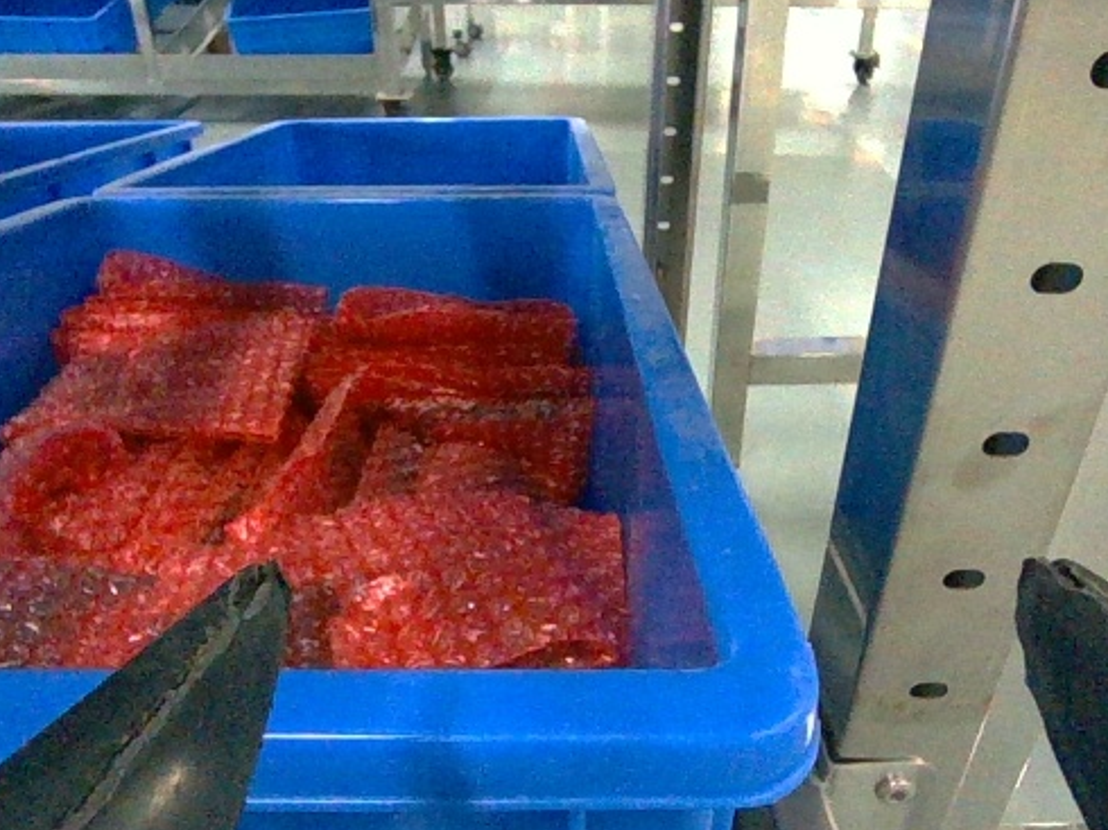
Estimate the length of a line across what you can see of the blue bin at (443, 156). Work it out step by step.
Actual size ≈ 34.1 cm
Opposite edges: (184, 158), (600, 155)
Apparent size = √((600 − 184)² + (158 − 155)²) = 416 px
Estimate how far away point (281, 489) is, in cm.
36.8
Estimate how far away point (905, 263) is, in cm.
25.0
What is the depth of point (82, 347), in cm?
50.8
